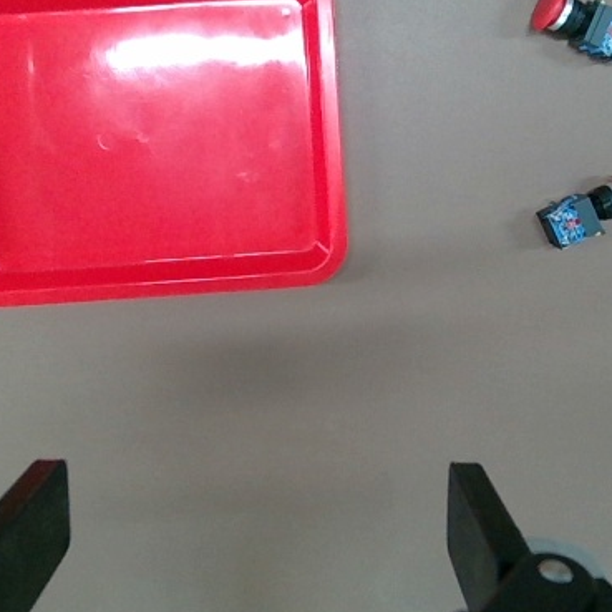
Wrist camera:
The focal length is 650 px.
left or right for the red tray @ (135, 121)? left
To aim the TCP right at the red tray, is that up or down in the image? up
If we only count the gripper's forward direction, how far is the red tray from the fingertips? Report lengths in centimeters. 38.9cm
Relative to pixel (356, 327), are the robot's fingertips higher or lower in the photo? lower
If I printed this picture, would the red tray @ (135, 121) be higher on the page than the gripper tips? yes
